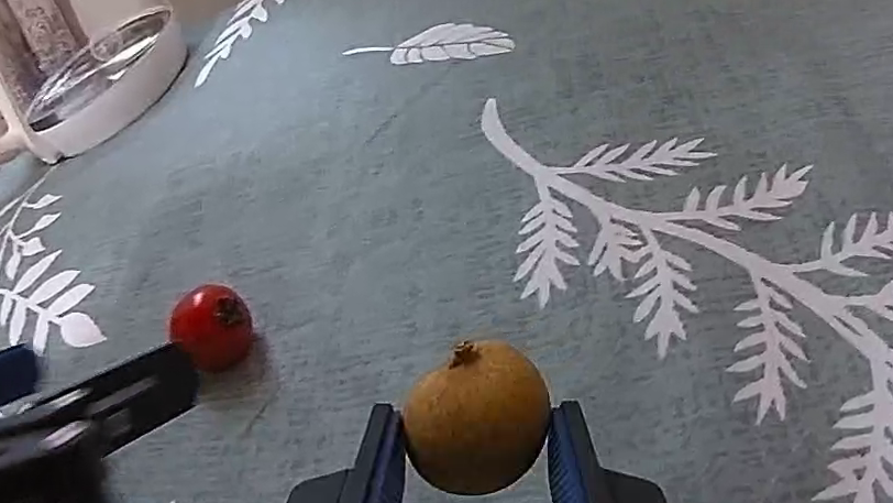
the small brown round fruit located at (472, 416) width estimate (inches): 1.1
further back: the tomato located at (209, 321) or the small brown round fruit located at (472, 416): tomato
